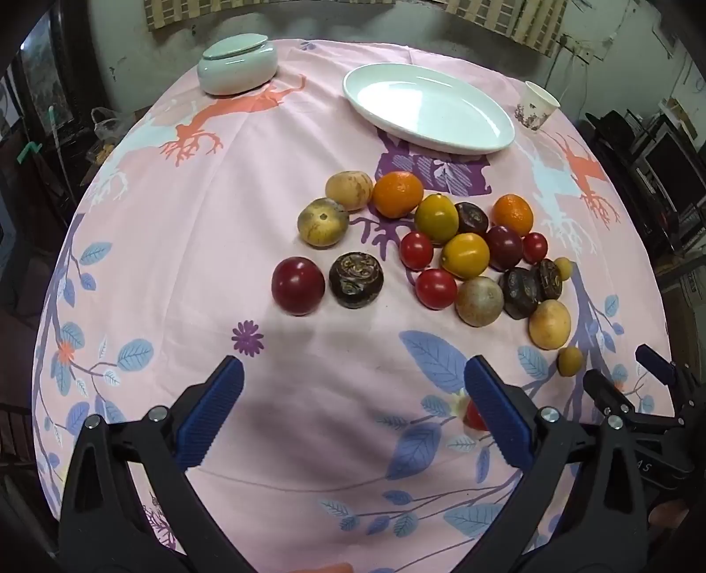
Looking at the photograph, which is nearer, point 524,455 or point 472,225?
point 524,455

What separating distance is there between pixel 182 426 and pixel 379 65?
49.6 centimetres

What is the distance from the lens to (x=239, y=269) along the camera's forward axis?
0.682 ft

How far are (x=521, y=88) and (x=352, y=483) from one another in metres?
0.786

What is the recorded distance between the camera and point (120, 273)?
7.55 inches

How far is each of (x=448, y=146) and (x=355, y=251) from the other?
0.557 ft

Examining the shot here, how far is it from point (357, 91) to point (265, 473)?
1.445ft

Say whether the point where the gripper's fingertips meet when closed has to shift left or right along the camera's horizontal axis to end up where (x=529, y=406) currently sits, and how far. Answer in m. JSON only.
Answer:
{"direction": "right", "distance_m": 0.058}

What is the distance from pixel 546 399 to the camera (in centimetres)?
18.1

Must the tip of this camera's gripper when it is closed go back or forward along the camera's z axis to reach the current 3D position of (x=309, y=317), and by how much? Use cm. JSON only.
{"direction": "forward", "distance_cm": 6.8}

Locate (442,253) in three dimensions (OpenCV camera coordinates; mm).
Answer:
(73, -22, 213)

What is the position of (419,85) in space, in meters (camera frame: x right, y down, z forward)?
(0.111, -0.328, 0.360)

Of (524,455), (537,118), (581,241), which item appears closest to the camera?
(524,455)

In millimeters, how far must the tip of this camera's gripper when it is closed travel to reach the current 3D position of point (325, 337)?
66

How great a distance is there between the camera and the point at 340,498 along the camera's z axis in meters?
0.144

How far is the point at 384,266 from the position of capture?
0.731 ft

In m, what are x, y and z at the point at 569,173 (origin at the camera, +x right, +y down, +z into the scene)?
(0.357, -0.178, 0.314)

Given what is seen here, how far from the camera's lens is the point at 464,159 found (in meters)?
0.293

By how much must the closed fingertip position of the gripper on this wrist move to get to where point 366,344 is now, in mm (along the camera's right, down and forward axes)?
(10, 12, 64)

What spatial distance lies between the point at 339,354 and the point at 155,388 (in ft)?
0.501

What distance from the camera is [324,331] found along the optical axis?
7.69 inches

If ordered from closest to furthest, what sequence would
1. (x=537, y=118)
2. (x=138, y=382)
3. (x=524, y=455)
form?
(x=524, y=455), (x=138, y=382), (x=537, y=118)

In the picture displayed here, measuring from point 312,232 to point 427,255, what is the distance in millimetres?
92

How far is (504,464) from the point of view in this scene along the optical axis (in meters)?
0.156

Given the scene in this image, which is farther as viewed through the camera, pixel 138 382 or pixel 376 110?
pixel 376 110

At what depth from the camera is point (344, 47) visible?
41.4 centimetres

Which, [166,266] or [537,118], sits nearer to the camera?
[166,266]
